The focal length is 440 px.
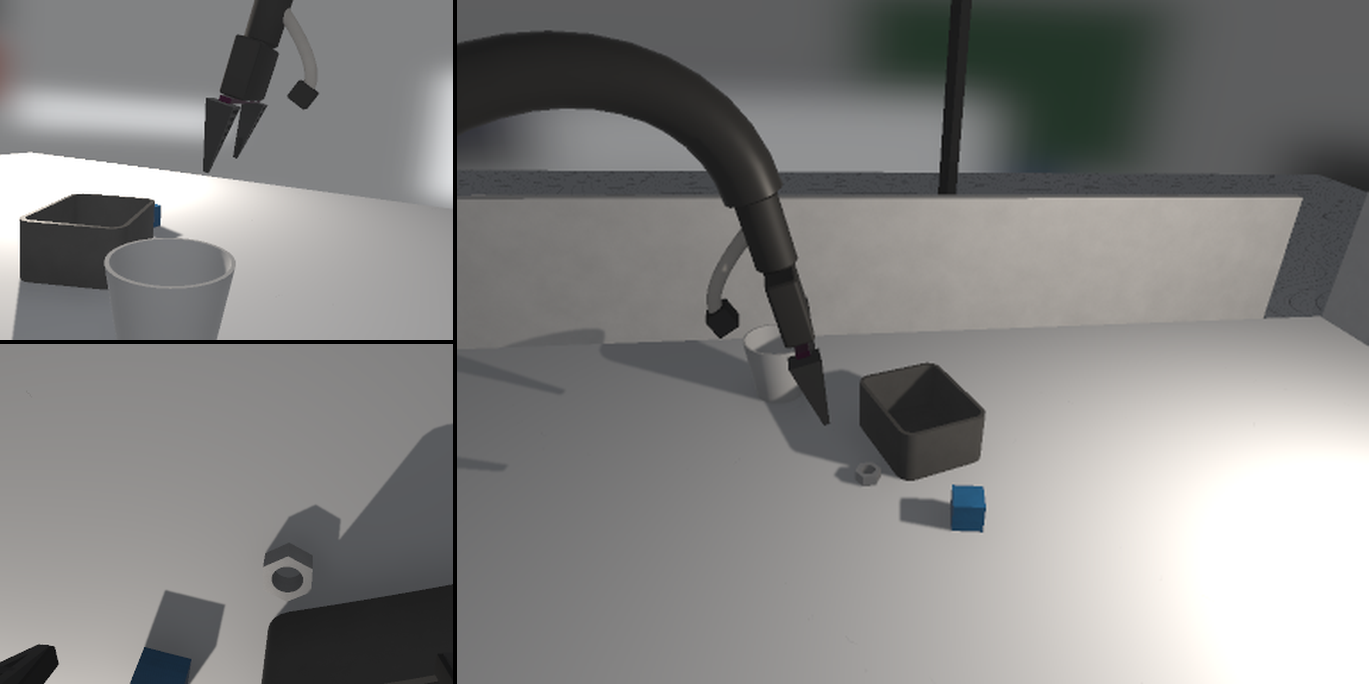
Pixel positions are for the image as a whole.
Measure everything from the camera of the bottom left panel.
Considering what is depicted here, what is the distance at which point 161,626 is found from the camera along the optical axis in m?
0.276

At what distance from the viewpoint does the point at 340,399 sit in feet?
0.627

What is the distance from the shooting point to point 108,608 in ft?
0.907

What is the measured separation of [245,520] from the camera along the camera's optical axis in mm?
229

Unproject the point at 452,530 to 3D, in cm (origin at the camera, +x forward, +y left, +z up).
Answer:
(21.0, -11.9, -0.7)

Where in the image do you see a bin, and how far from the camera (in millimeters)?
(371, 662), 198 millimeters

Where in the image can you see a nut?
(288, 583)

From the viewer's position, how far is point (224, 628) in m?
0.268

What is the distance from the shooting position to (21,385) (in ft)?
0.700

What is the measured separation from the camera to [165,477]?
0.739 ft

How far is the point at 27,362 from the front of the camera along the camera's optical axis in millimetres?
207
